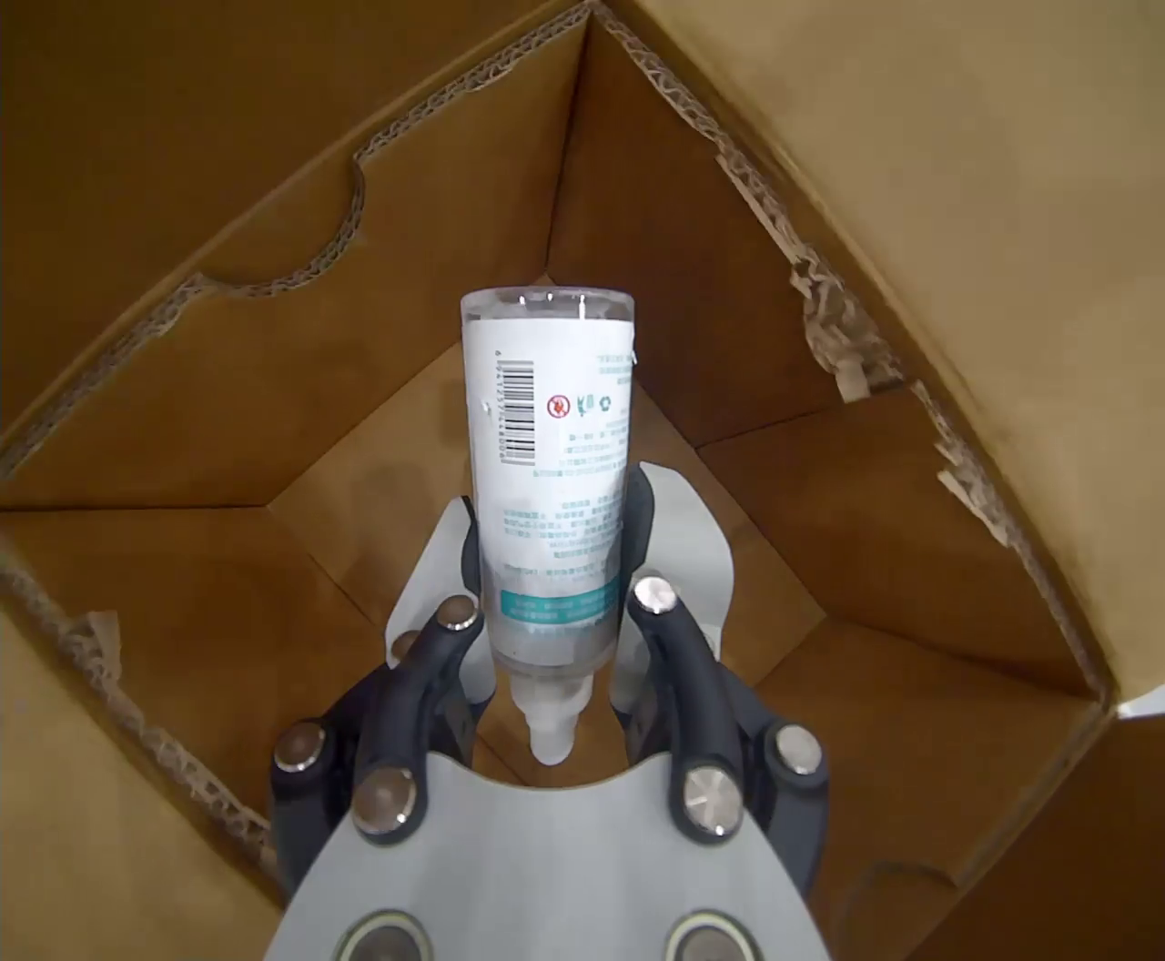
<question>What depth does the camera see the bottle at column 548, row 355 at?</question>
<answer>~87 millimeters</answer>
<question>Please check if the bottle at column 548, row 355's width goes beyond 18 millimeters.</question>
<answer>yes</answer>
